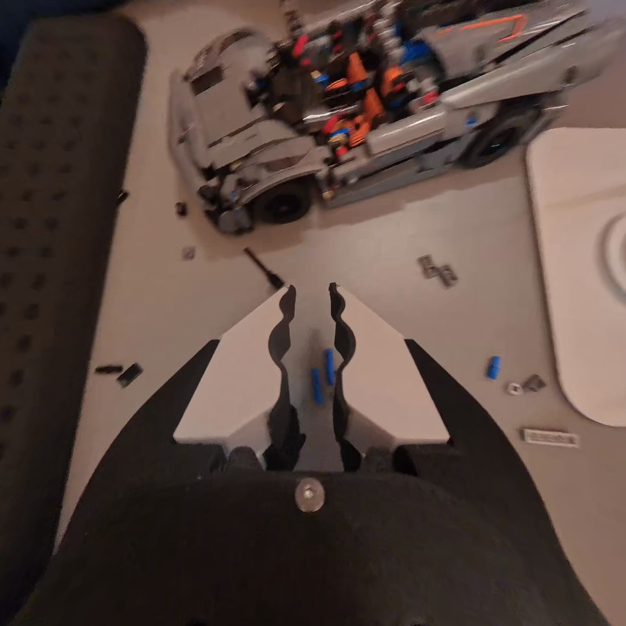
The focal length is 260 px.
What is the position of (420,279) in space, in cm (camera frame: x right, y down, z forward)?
(8.0, -2.5, 19.6)

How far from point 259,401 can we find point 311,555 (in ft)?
0.117

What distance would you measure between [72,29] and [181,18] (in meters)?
0.090

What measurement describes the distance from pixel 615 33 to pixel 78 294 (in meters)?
0.370

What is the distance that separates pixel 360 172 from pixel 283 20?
197mm

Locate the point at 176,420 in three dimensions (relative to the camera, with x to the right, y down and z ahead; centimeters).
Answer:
(-3.5, 2.7, 6.6)

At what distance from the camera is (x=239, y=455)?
0.058 metres

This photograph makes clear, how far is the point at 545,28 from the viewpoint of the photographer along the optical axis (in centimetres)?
15.6

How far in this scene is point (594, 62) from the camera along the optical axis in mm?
156

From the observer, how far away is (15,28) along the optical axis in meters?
0.225

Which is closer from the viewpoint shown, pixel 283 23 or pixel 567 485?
pixel 567 485

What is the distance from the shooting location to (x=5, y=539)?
5.89 inches

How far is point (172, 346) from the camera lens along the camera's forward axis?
0.619 ft

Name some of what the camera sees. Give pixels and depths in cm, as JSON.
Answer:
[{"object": "black axle", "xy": [264, 269], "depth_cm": 19.5}]

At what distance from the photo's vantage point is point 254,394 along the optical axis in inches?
2.89

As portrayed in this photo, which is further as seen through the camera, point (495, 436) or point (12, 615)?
point (12, 615)

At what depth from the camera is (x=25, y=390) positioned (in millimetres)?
164

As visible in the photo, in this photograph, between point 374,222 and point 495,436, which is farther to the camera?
point 374,222
